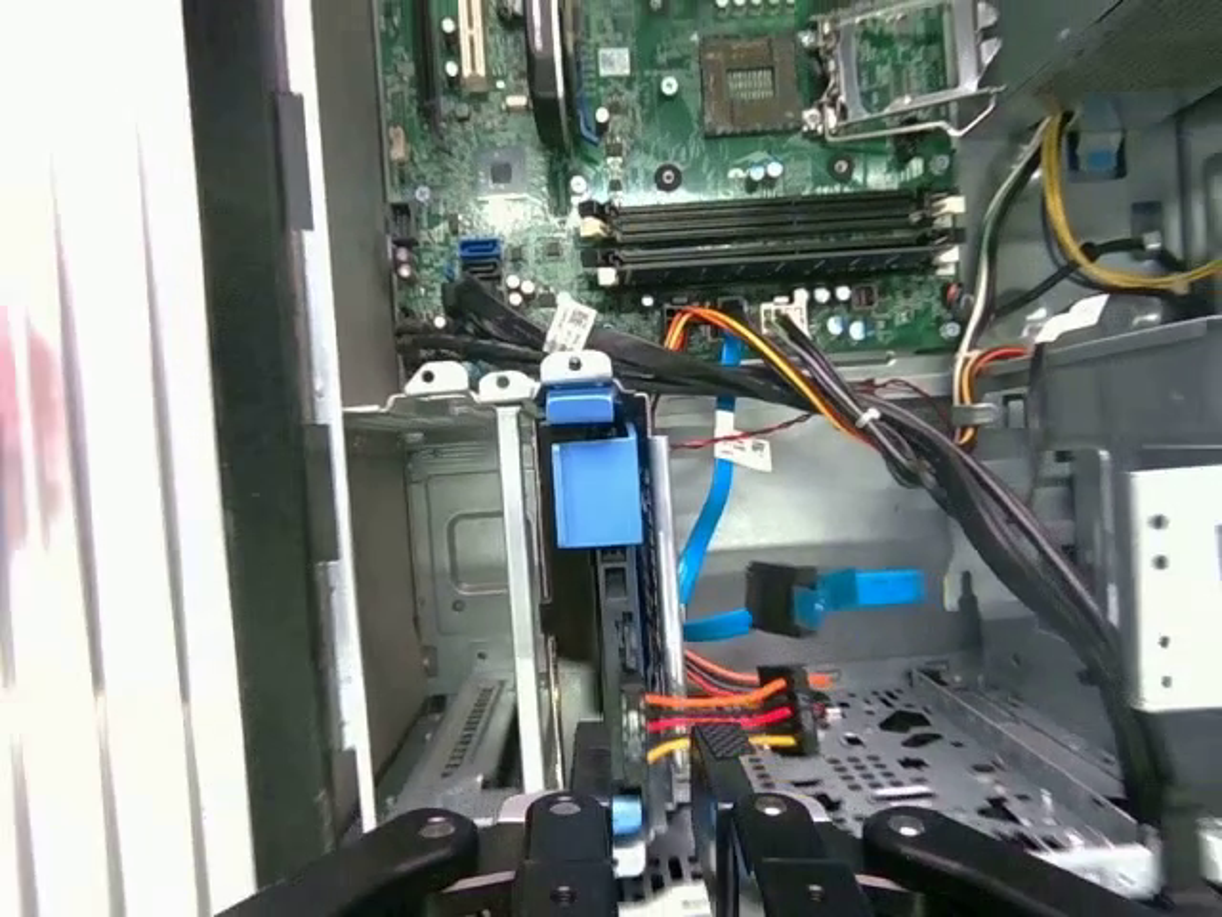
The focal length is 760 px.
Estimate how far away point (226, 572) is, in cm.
16.9
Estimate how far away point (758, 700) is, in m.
0.20
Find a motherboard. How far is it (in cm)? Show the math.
Location: (631, 157)
Opposite edges: (386, 176), (953, 176)
Size in the image = 953 - 386 = 567 px
Real size ~ 24.4 cm
Depth = focal length * real size / size in the image = 760 * 24.4 / 567 = 32.7 cm
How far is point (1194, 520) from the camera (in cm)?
18.5
